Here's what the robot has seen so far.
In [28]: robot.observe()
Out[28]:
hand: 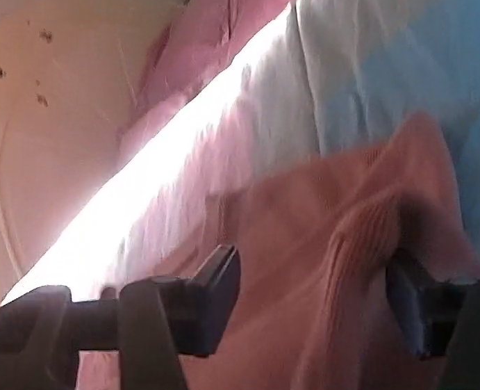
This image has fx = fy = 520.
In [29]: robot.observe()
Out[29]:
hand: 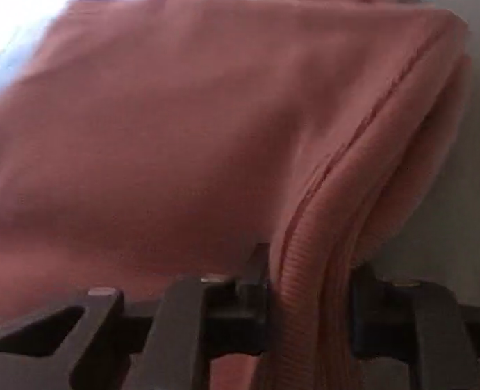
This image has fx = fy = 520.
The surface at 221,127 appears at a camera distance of 0.164 m.
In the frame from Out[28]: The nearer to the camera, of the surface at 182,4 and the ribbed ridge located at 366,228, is the ribbed ridge located at 366,228.
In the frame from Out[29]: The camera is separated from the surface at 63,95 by 0.208 m.
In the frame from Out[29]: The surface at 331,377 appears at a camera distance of 0.119 m.
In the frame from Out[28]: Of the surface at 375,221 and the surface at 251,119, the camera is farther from the surface at 251,119.
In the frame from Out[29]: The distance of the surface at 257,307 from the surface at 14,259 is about 0.115 m.
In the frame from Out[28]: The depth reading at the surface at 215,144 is 0.417 m.
